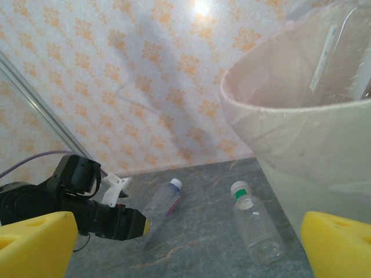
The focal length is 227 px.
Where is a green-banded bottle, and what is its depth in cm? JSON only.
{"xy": [255, 229], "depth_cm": 37.9}
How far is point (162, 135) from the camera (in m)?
0.698
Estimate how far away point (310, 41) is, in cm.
33.0
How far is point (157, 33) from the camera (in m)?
0.511
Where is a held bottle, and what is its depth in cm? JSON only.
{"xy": [162, 199], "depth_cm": 57.8}
